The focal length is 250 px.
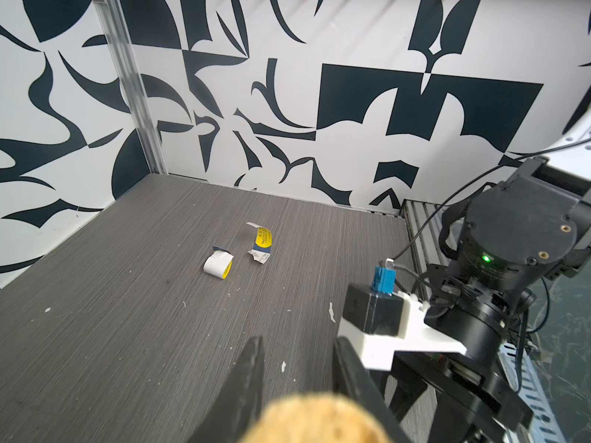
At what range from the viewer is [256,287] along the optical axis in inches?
17.88

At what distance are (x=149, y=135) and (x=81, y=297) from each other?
1.434ft

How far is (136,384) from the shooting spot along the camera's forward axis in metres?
0.33

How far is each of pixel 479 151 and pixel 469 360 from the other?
530 mm

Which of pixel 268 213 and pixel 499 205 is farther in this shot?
pixel 268 213

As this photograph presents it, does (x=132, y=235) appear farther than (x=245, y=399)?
Yes

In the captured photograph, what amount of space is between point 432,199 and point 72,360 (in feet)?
2.52

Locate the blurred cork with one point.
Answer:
(317, 420)

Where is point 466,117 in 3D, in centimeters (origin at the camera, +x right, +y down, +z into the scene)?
(36.2, -20.6, 52.0)

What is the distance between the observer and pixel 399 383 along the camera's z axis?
0.20m

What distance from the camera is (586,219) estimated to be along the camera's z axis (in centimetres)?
16.0

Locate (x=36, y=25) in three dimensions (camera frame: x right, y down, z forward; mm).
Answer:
(-454, -321, 419)

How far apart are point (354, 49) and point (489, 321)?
1.614 feet

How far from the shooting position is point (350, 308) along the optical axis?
18.0 cm

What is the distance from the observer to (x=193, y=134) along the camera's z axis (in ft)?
2.21

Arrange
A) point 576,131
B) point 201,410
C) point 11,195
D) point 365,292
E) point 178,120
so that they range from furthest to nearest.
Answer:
1. point 178,120
2. point 11,195
3. point 201,410
4. point 576,131
5. point 365,292

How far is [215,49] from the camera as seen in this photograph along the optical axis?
0.54 meters

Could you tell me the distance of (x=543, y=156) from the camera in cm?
22.7
